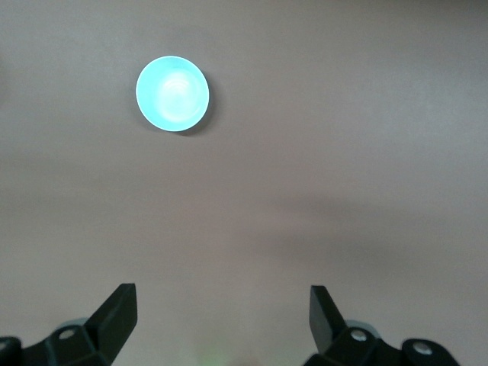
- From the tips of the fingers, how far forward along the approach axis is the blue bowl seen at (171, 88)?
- Projected onto the approach axis, the distance from the fingertips to the blue bowl comes to 38.2 cm.
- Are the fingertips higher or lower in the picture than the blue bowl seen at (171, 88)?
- The fingertips are lower in the picture.
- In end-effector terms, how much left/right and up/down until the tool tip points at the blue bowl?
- The in-plane displacement between the gripper axis and the blue bowl amounts to 11.6 cm left and 18.7 cm up.
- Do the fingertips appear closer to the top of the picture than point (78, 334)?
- Yes.
